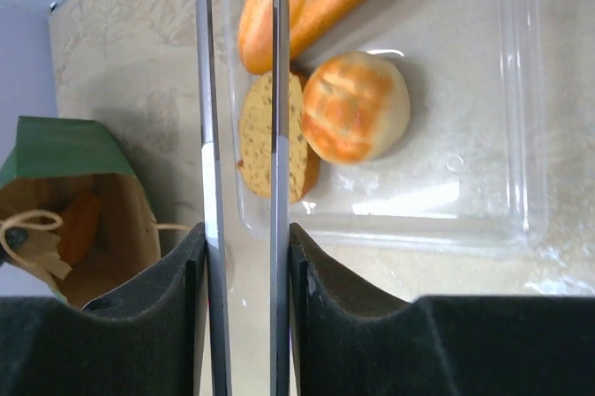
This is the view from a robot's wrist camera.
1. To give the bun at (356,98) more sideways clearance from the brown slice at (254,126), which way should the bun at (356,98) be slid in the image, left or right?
right
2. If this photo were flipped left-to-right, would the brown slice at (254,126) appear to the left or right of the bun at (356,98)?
right
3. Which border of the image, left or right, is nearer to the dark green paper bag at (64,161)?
left
